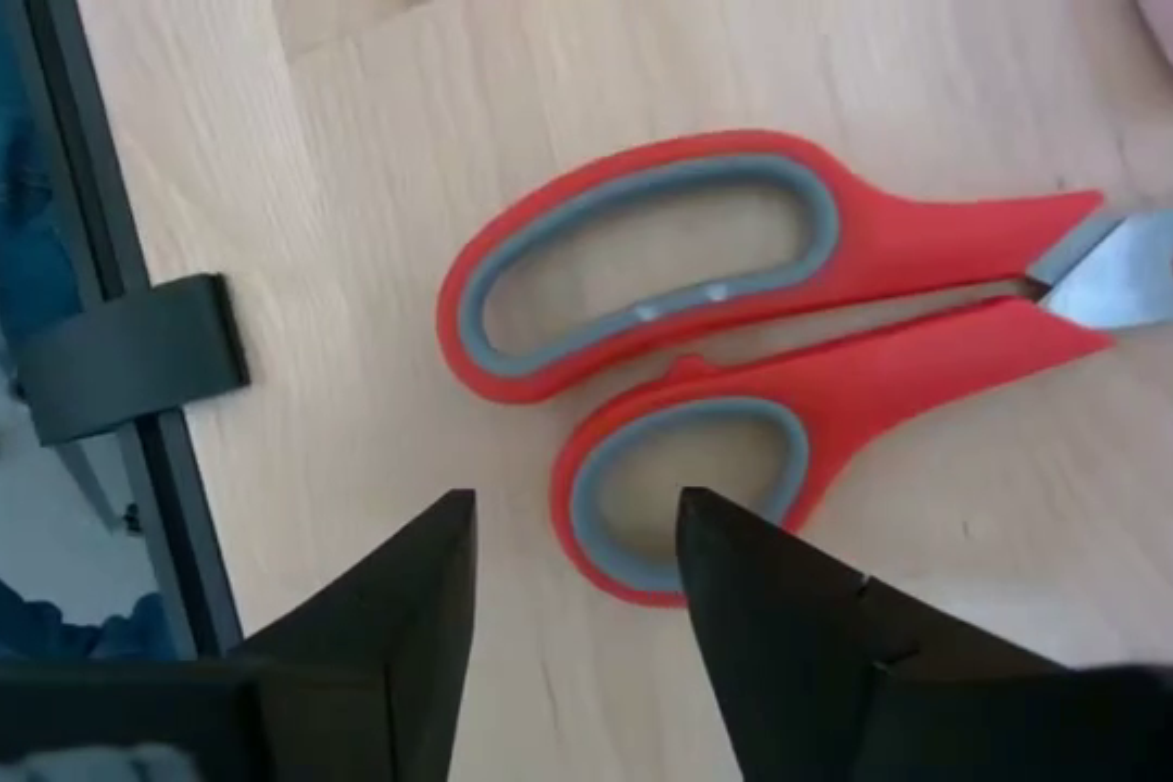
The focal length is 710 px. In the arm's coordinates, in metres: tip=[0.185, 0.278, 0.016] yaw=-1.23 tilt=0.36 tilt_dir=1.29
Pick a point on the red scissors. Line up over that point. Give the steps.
Red scissors: at (839, 389)
Where the gripper would land: (593, 486)
Gap right in the image ~ 0.039 m
Gap up in the image ~ 0.019 m
Image right, in the arm's axes = (cos(yaw), sin(yaw)) = (cos(-1.23), sin(-1.23)) = (0.334, -0.942)
Image up, in the arm's axes = (-sin(yaw), cos(yaw)) = (0.942, 0.334)
Move = gap right * image right + gap up * image up = 0.039 * (0.334, -0.942) + 0.019 * (0.942, 0.334) = (0.031, -0.030) m
Goal = tip + move = (0.185, 0.278) + (0.031, -0.030) = (0.216, 0.248) m
Distance to move = sqrt(0.031**2 + (-0.030)**2) = 0.043 m
Lined up to begin with (within 0.02 m)? 0.043 >= 0.02, so no
